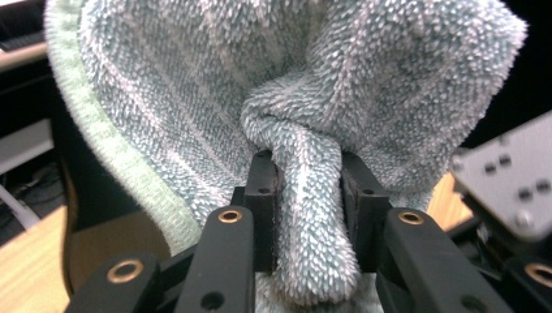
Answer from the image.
Euclidean the spot at column 307, row 294–the towel at column 195, row 78 (inches)	2.9
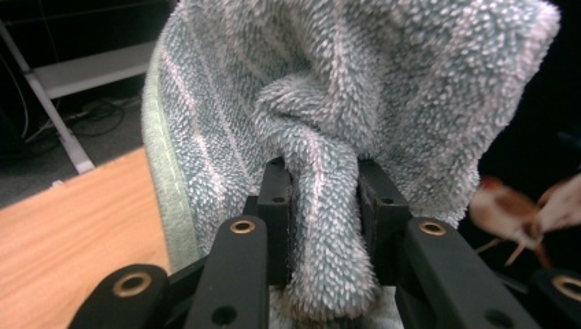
Euclidean the teal fuzzy towel at column 329, row 124–the spot at column 345, row 33 (inches)	0.9
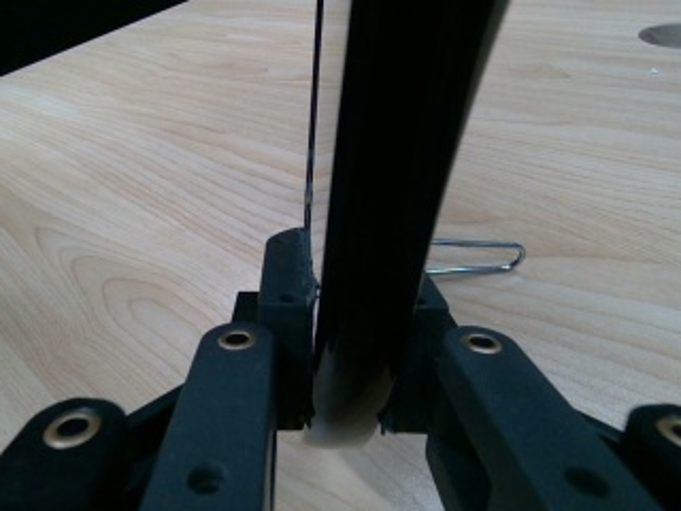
Euclidean the spot at column 54, row 73–the board at column 403, row 128 (inches)	20.4
